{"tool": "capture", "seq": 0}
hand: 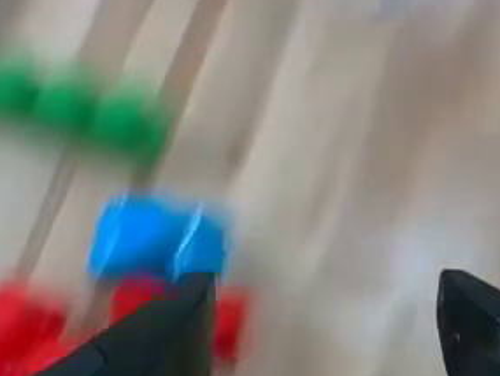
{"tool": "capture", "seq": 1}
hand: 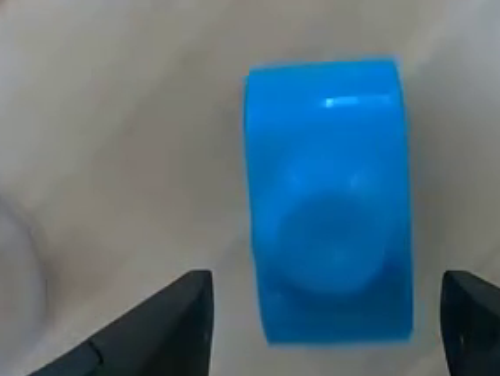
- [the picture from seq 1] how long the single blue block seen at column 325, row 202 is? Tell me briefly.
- Approximately 58 mm.
